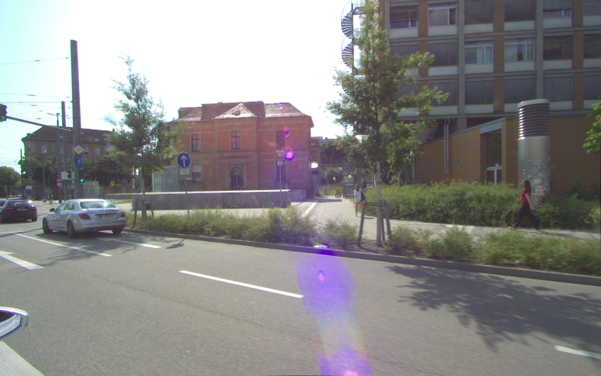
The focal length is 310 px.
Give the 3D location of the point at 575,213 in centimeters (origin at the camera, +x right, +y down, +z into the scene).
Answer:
(882, 62, 988)

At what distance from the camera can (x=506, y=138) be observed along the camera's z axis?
57.0ft

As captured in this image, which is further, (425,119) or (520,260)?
(425,119)

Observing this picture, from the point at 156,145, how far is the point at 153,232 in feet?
14.2

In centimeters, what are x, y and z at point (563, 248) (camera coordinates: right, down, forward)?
(507, 101, 593)

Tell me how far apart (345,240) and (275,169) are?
35.6 meters

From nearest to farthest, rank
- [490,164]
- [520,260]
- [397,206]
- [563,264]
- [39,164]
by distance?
[563,264], [520,260], [397,206], [490,164], [39,164]

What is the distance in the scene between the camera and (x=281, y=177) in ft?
141

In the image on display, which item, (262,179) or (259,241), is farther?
(262,179)

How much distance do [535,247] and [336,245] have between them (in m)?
4.32

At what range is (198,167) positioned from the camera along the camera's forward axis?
1745 inches

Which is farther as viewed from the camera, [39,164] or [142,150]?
[39,164]

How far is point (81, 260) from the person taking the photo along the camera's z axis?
24.0 feet

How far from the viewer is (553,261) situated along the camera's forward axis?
5660mm

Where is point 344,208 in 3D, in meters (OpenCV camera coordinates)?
(3.22, 1.02, 22.60)

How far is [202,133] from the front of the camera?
44015 mm

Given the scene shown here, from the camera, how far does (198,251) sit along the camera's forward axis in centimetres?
838

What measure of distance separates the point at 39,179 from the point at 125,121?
84037 millimetres

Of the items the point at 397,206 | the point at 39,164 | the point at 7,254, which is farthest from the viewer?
the point at 39,164

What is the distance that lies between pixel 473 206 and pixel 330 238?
646 centimetres

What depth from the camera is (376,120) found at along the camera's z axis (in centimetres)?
781

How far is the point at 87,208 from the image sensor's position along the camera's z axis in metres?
11.5

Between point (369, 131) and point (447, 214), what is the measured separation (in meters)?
5.88
